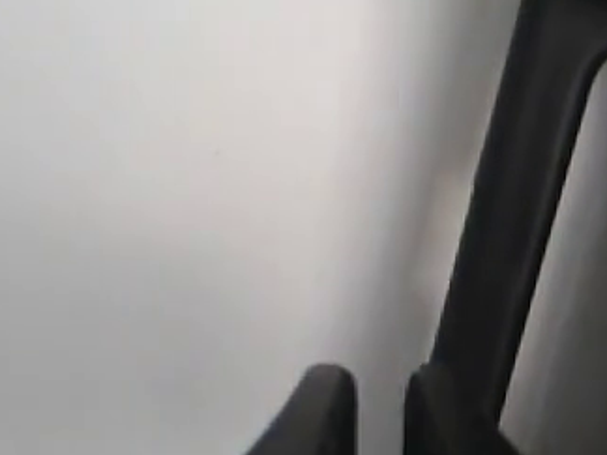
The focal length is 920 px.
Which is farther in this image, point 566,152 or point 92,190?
point 92,190

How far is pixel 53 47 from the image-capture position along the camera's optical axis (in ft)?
0.654

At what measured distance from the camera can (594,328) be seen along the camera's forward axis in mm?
190

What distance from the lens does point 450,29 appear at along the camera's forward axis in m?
0.183

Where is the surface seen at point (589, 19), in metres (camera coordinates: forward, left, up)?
(0.132, -0.042, 0.030)

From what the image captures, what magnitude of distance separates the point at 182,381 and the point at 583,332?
88 mm

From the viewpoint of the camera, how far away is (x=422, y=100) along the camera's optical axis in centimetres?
18.7

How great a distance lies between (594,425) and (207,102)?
4.21 inches

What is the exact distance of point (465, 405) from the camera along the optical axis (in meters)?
0.102

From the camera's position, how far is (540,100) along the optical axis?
137 millimetres

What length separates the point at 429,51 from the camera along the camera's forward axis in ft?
0.605

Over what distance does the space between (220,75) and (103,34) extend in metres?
0.026

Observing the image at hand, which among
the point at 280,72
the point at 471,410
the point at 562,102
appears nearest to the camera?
the point at 471,410

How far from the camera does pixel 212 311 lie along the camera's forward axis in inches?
8.04

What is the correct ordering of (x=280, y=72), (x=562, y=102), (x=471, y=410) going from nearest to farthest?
(x=471, y=410)
(x=562, y=102)
(x=280, y=72)

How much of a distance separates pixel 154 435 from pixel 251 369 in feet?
0.092

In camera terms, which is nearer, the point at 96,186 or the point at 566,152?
the point at 566,152

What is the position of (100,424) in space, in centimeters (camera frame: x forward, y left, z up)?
(21.5, 4.6, -4.5)

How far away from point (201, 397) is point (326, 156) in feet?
0.203

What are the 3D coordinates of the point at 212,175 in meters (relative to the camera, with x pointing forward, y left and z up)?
(0.198, 0.019, 0.011)

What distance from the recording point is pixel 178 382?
8.23 inches
